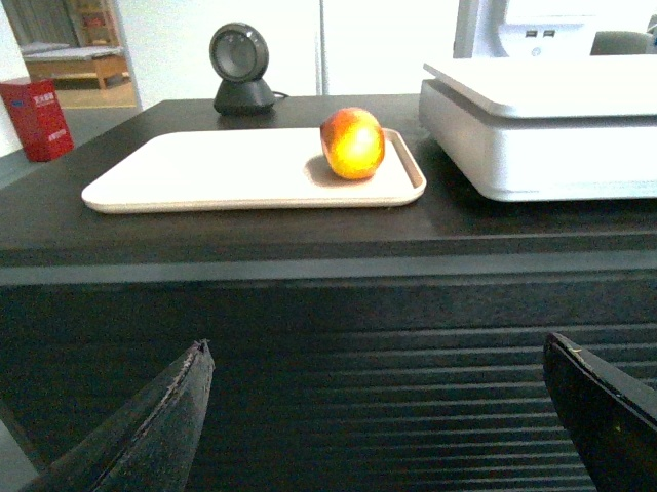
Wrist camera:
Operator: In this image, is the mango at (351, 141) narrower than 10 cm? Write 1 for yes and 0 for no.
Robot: 1
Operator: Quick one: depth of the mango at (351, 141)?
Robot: 376 mm.
